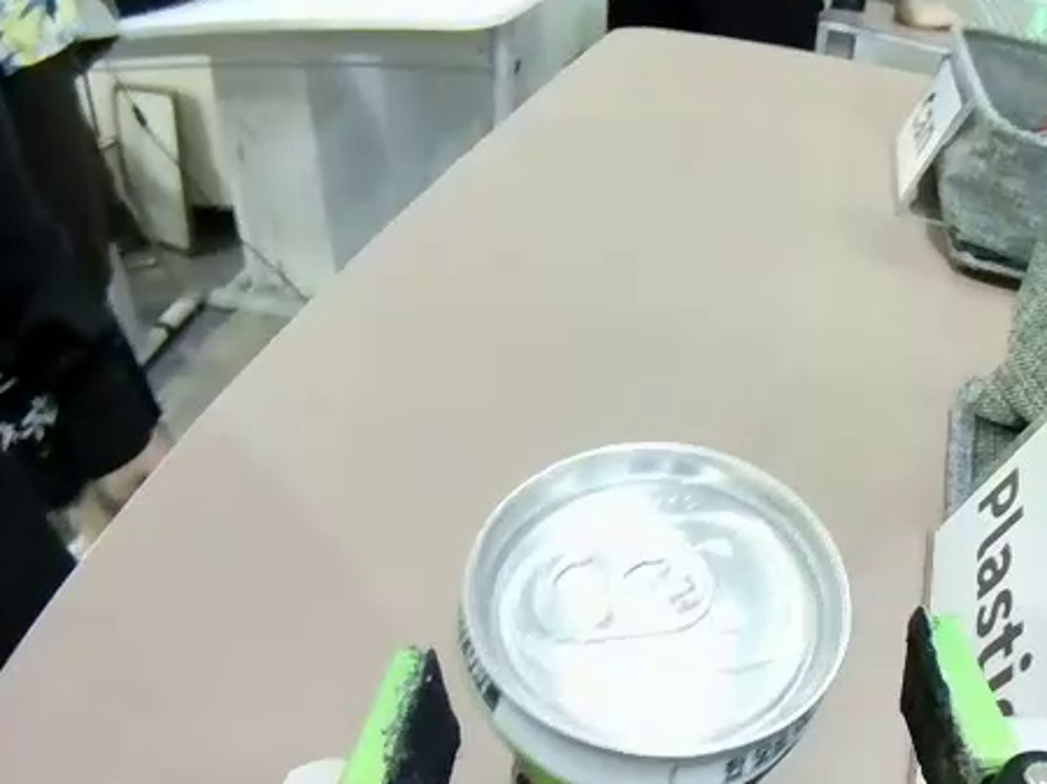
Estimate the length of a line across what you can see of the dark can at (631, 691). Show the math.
True size: about 4.4 cm
Edge pixels: (482, 696), (826, 685)
Apparent size = sqrt((826 - 482)^2 + (696 - 685)^2) = 344 px
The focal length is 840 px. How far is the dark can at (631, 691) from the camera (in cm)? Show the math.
Distance from the camera = focal length * true size / apparent size = 840 * 4.4 / 344 = 10.7 cm
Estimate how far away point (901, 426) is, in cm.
33.7
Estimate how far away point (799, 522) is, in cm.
12.3
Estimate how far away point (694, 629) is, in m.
0.11
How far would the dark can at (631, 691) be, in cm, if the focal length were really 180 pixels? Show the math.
Distance from the camera = focal length * true size / apparent size = 180 * 4.4 / 344 = 2.3 cm
